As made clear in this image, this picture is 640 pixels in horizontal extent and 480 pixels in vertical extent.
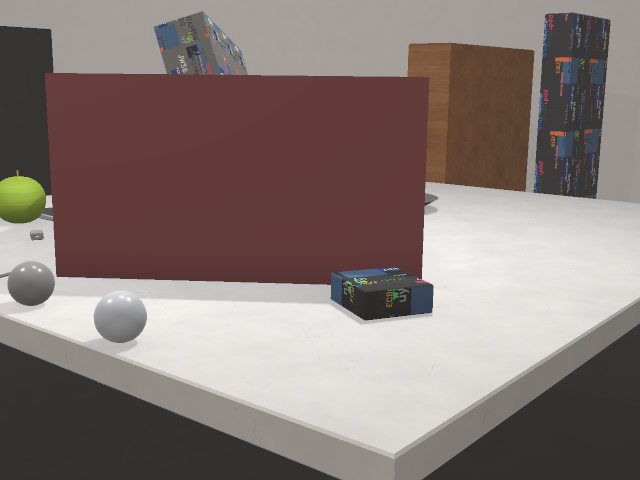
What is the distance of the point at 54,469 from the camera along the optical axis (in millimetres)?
1673

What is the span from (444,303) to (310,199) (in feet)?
0.582

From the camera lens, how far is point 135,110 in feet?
2.706

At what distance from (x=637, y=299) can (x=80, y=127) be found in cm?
60.6

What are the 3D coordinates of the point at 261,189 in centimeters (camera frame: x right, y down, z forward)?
(-6.2, -5.3, 83.2)

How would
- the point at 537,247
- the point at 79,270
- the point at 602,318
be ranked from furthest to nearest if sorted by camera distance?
the point at 537,247, the point at 79,270, the point at 602,318

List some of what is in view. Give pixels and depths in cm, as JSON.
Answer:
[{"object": "ball", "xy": [120, 317], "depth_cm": 63.1}]

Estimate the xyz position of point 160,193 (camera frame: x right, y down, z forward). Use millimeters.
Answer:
(-170, -50, 840)

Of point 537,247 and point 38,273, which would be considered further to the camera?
point 537,247

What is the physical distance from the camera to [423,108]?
0.803 meters

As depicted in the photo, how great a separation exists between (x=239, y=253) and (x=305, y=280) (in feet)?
0.252

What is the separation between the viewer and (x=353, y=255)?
2.751 ft

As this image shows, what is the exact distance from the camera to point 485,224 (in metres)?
1.219

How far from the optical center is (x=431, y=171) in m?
2.255

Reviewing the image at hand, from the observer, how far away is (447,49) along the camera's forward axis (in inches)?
85.29

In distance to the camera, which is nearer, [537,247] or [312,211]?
[312,211]

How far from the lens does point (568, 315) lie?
0.744 meters

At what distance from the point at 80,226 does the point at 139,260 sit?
2.89 inches
